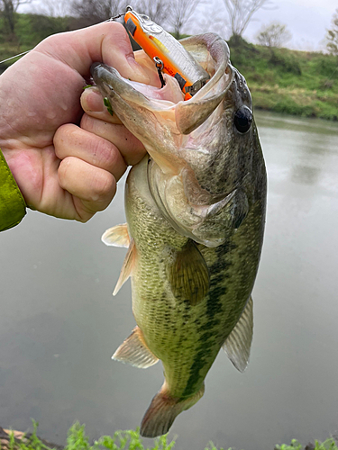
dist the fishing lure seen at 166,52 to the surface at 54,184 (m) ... 0.135
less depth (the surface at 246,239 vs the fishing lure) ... fishing lure
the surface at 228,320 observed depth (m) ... 0.399
